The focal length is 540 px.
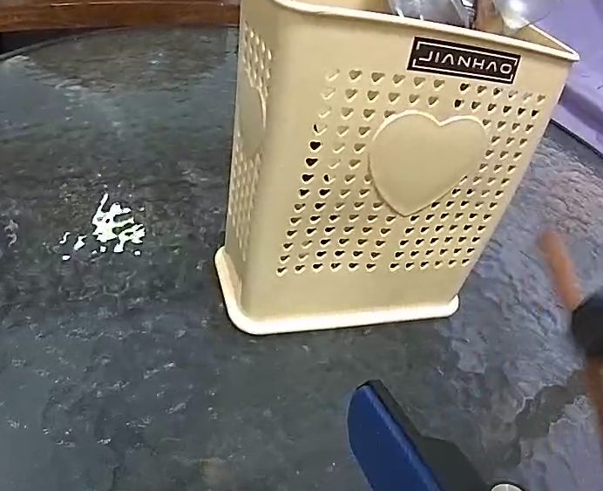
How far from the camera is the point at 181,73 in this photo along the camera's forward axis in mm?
488

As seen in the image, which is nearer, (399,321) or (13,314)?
(13,314)

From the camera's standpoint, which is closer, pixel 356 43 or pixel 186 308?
pixel 356 43

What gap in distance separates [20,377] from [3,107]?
0.274 m

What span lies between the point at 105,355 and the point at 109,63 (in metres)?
0.359

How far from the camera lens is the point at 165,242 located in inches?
11.59

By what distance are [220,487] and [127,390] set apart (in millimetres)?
59

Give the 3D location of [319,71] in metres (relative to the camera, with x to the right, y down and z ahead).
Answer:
(0.008, -0.057, 0.172)

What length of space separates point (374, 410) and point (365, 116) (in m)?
0.115

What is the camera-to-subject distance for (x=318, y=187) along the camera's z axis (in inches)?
8.13

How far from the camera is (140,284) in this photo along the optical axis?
0.264 meters

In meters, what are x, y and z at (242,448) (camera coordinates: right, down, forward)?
(-0.021, 0.082, 0.207)

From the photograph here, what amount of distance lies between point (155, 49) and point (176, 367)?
0.412 meters

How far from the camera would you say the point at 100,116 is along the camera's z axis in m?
0.395

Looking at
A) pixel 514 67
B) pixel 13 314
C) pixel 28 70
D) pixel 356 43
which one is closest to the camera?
pixel 356 43

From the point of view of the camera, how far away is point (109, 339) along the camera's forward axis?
0.233 metres

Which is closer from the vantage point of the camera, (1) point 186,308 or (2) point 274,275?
(2) point 274,275

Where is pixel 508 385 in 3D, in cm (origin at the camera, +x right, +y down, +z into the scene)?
(11.4, 7.2, 26.6)

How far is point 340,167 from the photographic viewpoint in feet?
0.663

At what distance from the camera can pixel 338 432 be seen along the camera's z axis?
22.4cm

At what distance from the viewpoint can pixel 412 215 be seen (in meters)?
0.237

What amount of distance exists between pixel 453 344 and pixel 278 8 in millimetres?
196

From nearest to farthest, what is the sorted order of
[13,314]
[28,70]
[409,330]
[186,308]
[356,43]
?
[356,43] → [13,314] → [186,308] → [409,330] → [28,70]
